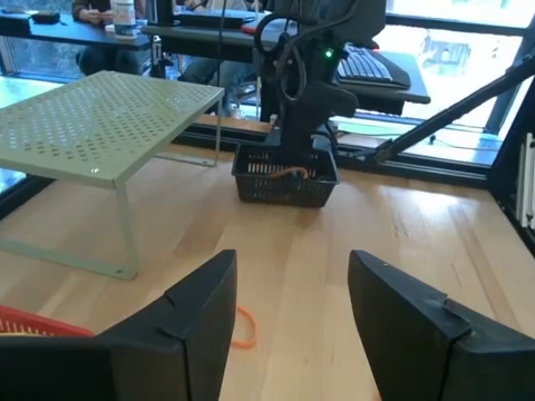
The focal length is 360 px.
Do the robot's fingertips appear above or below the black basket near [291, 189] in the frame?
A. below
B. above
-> A
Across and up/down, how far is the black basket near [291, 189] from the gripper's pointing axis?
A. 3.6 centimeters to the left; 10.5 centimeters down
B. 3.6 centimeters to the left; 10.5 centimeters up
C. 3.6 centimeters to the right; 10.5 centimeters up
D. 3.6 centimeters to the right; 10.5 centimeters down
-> D
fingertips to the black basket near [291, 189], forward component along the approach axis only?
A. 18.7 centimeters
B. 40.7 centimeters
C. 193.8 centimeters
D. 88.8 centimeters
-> B
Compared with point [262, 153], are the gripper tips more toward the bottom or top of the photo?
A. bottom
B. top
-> A
